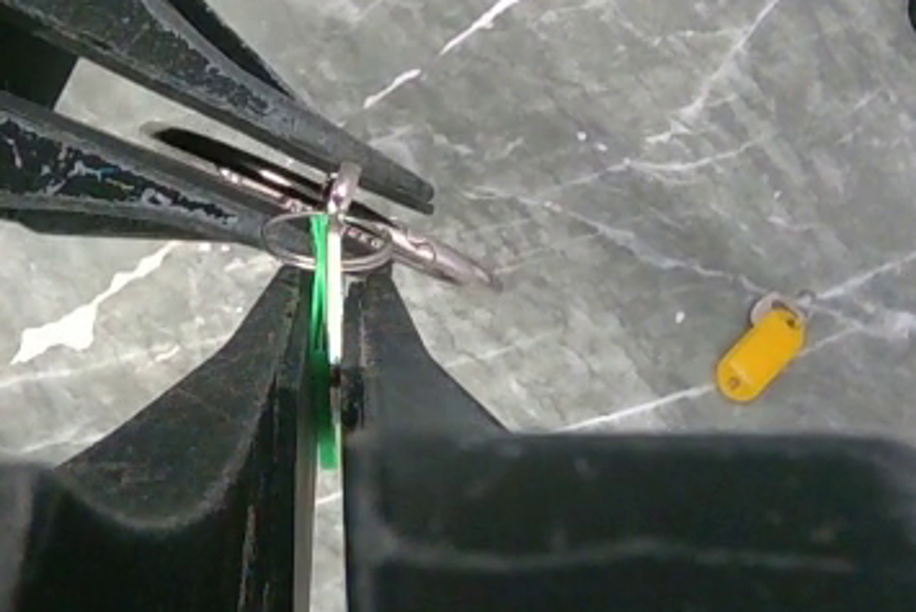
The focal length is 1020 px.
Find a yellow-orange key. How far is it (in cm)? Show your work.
Location: (770, 342)
Edges: (730, 399), (792, 308)
Size in pixels = √((792 - 730)² + (399 - 308)²) = 110 px
Physical size ≈ 5.1 cm
Distance = focal length · physical size / size in pixels = 1020 · 5.1 / 110 = 47.3 cm
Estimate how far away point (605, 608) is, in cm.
3.2
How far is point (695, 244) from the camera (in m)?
0.467
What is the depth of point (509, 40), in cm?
46.8
